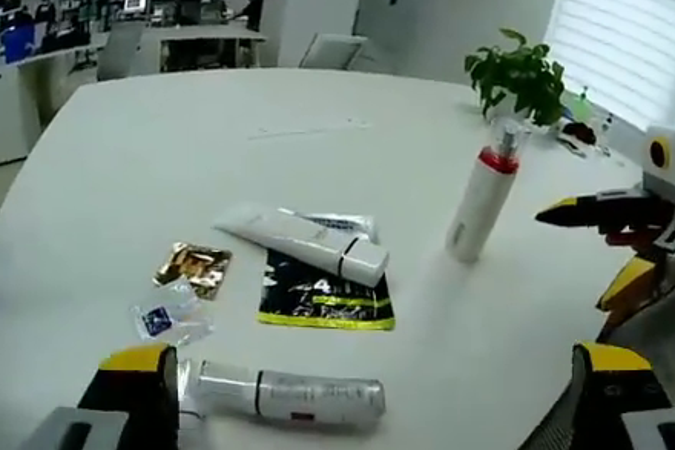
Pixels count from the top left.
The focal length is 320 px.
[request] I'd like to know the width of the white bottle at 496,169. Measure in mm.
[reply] Probably around 44 millimetres.
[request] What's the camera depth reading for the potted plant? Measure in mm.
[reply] The camera is 901 millimetres from the potted plant.
